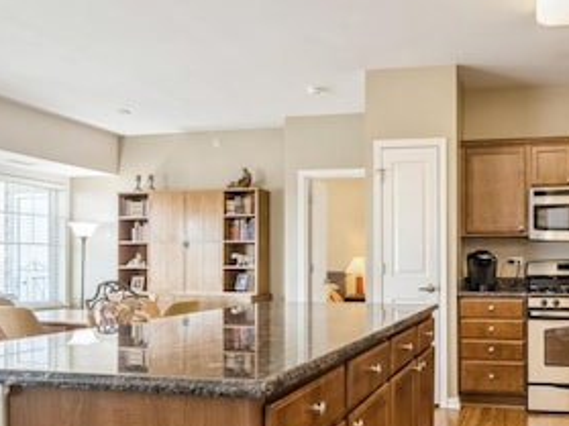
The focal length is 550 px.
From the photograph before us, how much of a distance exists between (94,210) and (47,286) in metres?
1.10

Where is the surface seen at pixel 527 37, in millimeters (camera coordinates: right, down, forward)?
(1673, -1204, 3659)

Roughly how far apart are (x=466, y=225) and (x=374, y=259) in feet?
2.79

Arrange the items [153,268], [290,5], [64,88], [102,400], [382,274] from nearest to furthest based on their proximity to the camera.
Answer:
[102,400]
[290,5]
[382,274]
[64,88]
[153,268]

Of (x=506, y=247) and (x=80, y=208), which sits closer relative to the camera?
(x=506, y=247)

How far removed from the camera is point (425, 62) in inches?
169

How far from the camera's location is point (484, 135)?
482 centimetres

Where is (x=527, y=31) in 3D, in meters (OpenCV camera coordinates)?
(1.63, -1.21, 3.57)

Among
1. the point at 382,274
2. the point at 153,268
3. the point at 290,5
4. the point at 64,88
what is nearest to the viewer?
the point at 290,5

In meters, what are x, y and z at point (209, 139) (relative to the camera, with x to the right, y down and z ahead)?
(-0.81, -0.84, 7.27)

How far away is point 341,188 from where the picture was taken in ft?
31.5

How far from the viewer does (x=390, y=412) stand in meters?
2.01

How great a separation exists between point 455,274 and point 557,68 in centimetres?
184

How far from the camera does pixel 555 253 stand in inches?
175

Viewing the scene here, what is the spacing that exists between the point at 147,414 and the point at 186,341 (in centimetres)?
54

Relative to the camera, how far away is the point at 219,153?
283 inches

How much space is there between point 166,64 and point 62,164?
262 cm

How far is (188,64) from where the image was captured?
4.88m

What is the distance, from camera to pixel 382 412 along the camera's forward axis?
1.91 metres

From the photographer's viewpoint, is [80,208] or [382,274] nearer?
[382,274]

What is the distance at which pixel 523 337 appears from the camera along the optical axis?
3.89m

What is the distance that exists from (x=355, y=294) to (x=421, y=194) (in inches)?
169

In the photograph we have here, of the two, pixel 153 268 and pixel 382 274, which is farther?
pixel 153 268
